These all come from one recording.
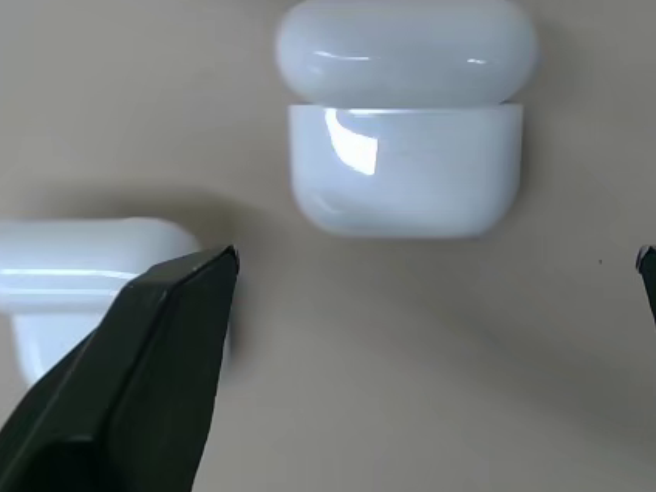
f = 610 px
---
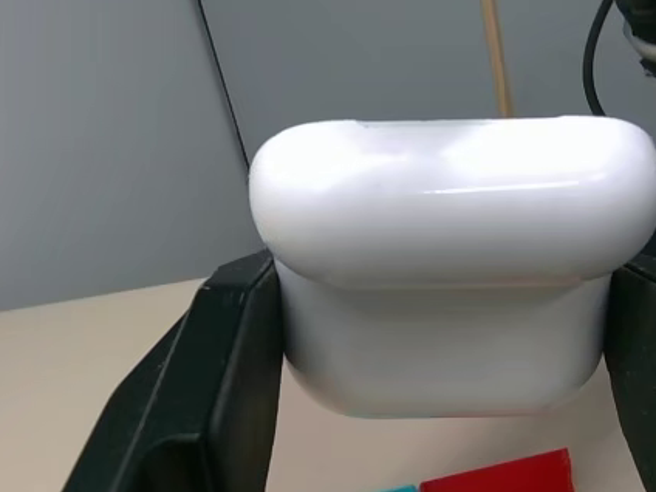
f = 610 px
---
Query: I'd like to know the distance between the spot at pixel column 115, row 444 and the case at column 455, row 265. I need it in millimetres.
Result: 42 millimeters
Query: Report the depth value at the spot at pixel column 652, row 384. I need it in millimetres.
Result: 75 millimeters
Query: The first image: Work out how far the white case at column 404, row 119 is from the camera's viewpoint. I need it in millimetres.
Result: 118 millimeters
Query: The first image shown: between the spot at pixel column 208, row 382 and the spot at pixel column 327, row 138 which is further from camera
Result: the spot at pixel column 327, row 138
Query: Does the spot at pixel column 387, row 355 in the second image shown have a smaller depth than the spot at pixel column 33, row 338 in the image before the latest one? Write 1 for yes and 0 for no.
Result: 1
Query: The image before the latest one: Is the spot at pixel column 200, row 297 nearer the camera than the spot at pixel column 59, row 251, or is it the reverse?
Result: the spot at pixel column 200, row 297
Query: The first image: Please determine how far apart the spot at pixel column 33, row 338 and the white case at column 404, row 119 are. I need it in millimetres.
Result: 97 millimeters
